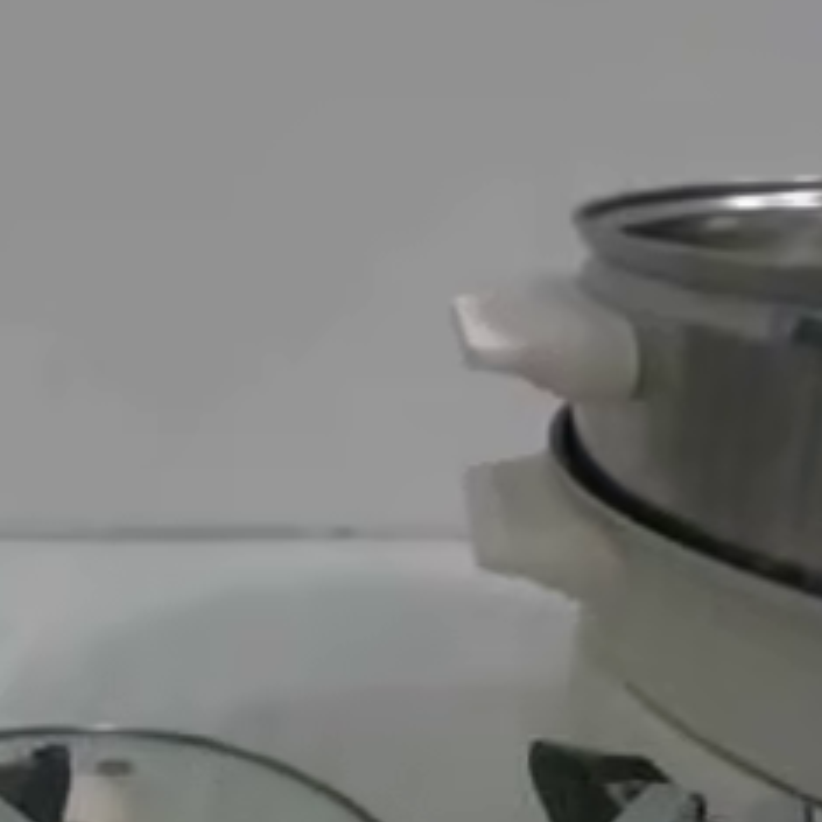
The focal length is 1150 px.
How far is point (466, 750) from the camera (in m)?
0.48
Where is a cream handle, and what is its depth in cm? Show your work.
Position in the image: (540, 334)
Opposite edges: (459, 339), (634, 339)
Span in pixels = 634 − 459 = 175 px
Physical span ≈ 4.7 cm
Distance from the camera = focal length × physical span / span in pixels = 1150 × 4.7 / 175 = 30.9 cm
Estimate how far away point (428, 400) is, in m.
0.67
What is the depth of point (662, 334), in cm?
29.5
